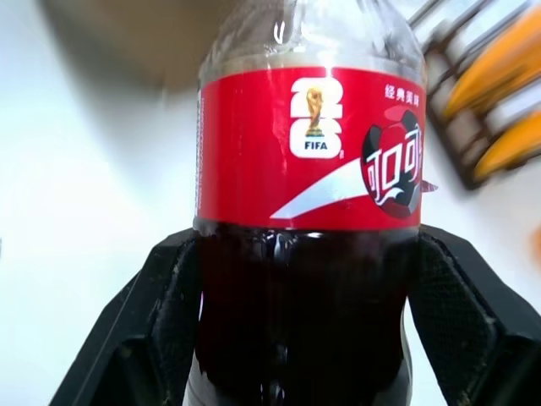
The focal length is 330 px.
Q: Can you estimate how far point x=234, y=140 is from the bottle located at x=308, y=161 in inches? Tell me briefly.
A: Around 0.7 in.
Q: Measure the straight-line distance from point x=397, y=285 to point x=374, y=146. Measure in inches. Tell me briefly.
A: My estimate is 1.3 in.
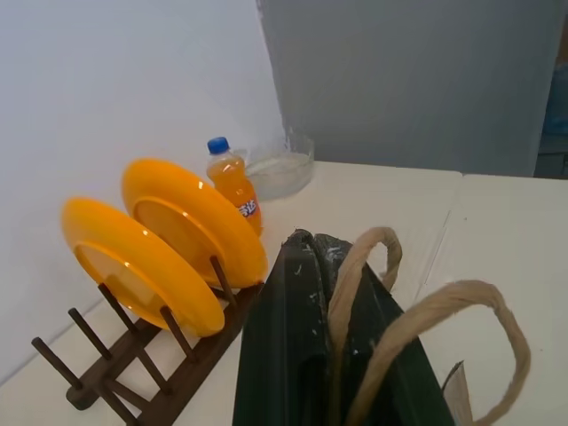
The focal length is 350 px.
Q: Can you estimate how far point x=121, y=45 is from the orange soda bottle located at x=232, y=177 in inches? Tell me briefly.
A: Around 9.3 in.
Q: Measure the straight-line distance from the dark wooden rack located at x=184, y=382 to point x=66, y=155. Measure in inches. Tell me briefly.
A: My estimate is 12.2 in.
